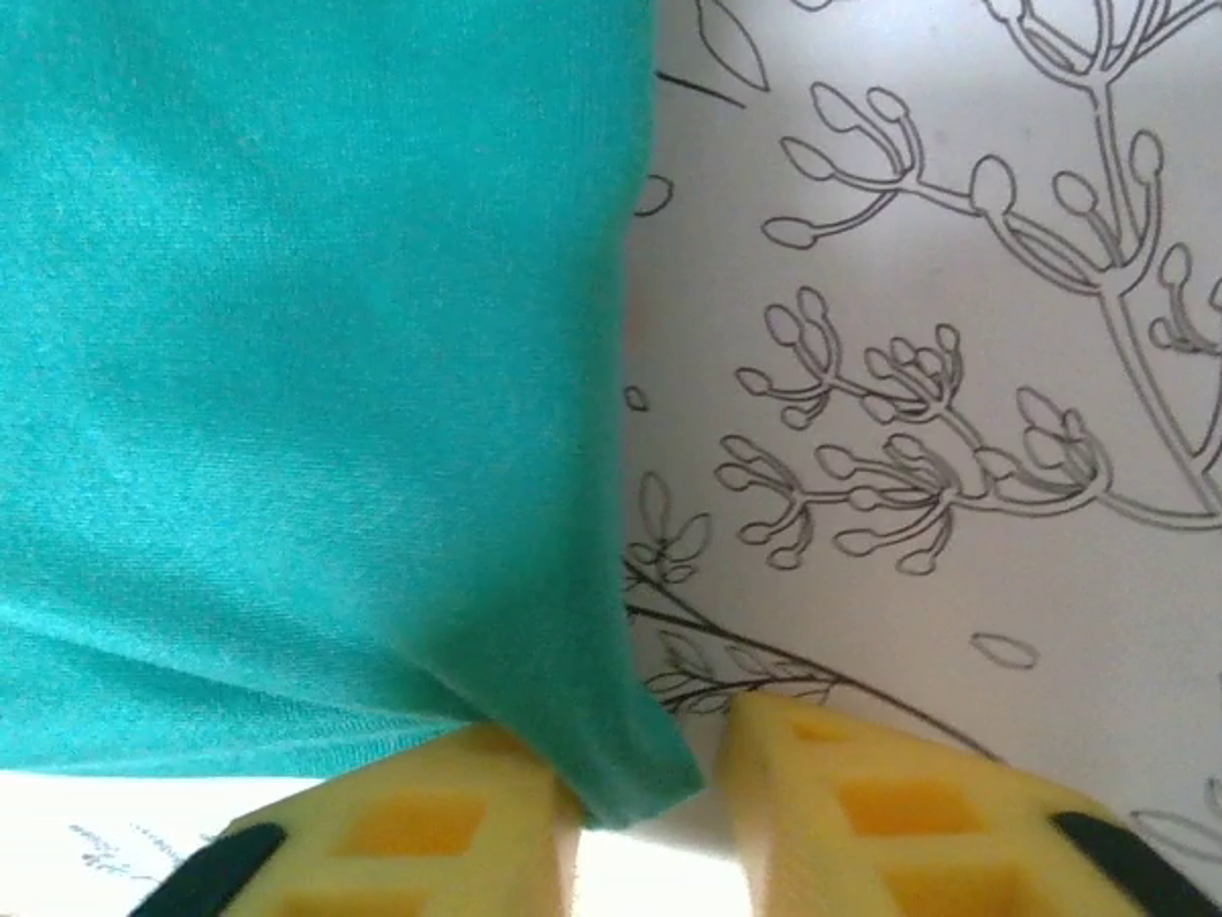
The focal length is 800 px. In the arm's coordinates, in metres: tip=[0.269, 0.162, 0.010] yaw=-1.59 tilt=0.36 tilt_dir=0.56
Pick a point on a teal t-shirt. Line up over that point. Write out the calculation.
Teal t-shirt: pixel (318, 179)
Going straight down, the gripper lands at: (666, 730)
Gap right in the picture ≈ -0.033 m
Gap up in the picture ≈ 0.063 m
Picture right, in the arm's axes = (cos(yaw), sin(yaw)) = (cos(-1.59), sin(-1.59)) = (-0.019, -1.000)
Picture up, in the arm's axes = (-sin(yaw), cos(yaw)) = (1.000, -0.019)
Move = gap right × picture right + gap up × picture up = -0.033 × (-0.019, -1.000) + 0.063 × (1.000, -0.019) = (0.064, 0.032) m
Target = tip + move = (0.269, 0.162) + (0.064, 0.032) = (0.333, 0.194) m
Length of the move = √(0.064² + 0.032²) = 0.072 m
Already lined up (within 0.02 m)? 0.072 ≥ 0.02, so no
